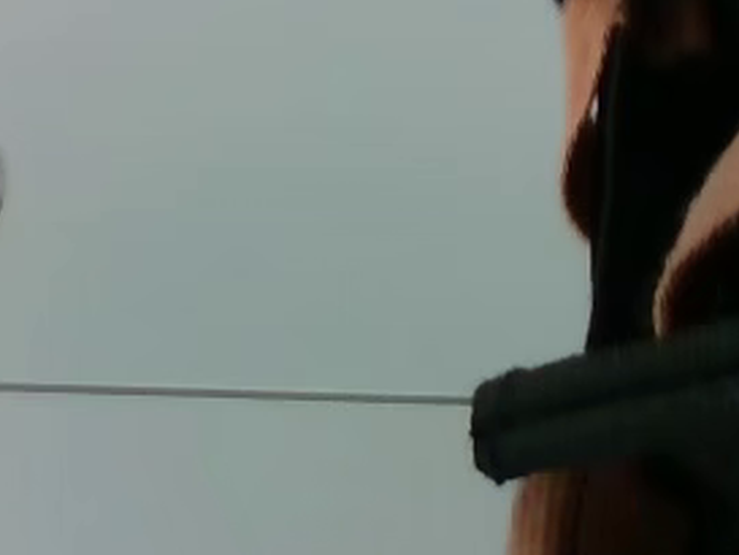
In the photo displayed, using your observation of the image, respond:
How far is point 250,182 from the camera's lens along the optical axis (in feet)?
2.286

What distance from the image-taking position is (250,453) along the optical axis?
633 mm

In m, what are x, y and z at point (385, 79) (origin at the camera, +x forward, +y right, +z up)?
(0.717, 0.007, 0.084)

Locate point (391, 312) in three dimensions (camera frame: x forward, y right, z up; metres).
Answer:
(0.659, 0.009, -0.014)

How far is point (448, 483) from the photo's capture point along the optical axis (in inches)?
24.39

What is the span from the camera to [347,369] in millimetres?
648

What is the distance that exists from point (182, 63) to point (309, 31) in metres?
0.057

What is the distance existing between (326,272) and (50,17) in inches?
7.48

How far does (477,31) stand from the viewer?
0.725 metres

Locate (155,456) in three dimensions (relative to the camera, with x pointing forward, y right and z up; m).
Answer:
(0.636, -0.083, -0.070)

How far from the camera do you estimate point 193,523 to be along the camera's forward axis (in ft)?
2.035

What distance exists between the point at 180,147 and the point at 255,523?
0.589ft

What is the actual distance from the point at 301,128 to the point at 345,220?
0.051 metres

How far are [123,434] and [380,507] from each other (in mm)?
107

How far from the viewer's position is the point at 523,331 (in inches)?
25.54

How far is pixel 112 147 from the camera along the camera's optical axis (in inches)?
28.10

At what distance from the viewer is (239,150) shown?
706 millimetres

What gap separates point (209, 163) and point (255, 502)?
159mm
